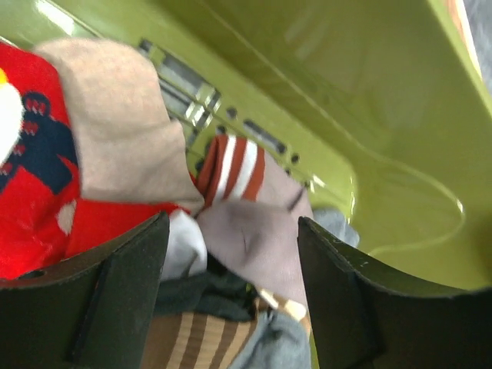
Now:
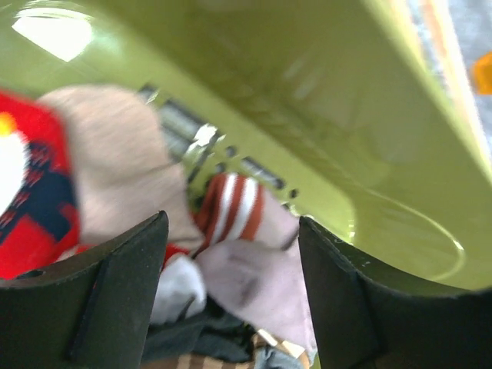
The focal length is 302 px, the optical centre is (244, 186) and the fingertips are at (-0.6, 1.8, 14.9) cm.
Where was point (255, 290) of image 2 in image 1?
[257, 250]
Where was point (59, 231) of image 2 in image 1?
[59, 184]
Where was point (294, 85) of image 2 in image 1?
[296, 43]
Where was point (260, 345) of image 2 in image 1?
[262, 308]
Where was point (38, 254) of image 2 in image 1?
[39, 204]
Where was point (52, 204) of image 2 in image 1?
[50, 157]
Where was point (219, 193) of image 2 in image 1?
[220, 156]
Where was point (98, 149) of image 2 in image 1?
[96, 104]
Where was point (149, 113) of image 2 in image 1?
[146, 69]
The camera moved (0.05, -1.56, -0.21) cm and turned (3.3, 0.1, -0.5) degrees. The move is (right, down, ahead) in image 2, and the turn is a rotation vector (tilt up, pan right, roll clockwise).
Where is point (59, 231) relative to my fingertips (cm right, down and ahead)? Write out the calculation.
In image 1: (59, 184)
Lens distortion: small
Without the rotation = (59, 184) rotated by (-3.3, -0.1, 0.5) degrees = (58, 200)
Disparity in y = 200 - 231 = -31 px
Pixels from centre = 200 - 186 = 14 px
Depth = (focal length * move down - pixels from centre * move ahead) / disparity = (302 * (-1.56) - 14 * (-0.21)) / (-31) = (-471.12 - (-2.94)) / (-31) = -468.18 / (-31) = 15.1 cm
Right of the camera: about -9.4 cm
Down from the camera: about 2.3 cm
Offset = (right, down, depth) - fingertips = (-9.4, 2.3, 15.1) - (-0.6, 1.8, 14.9) = (-8.8, 0.5, 0.2) cm
Between the fingers? no
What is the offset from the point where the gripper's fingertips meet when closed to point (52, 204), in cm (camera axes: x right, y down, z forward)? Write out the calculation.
In image 1: (50, 157)
Lens distortion: small
Without the rotation = (50, 157) rotated by (-3.3, -0.1, 0.5) degrees = (50, 173)
Disparity in y = 173 - 204 = -31 px
Pixels from centre = 173 - 186 = -13 px
Depth = (focal length * move down - pixels from centre * move ahead) / disparity = (302 * (-1.56) - (-13) * (-0.21)) / (-31) = (-471.12 - 2.73) / (-31) = -473.85 / (-31) = 15.3 cm
Right of the camera: about -9.9 cm
Down from the camera: about 0.9 cm
Offset = (right, down, depth) - fingertips = (-9.9, 0.9, 15.3) - (-0.6, 1.8, 14.9) = (-9.3, -0.9, 0.4) cm
Between the fingers? no
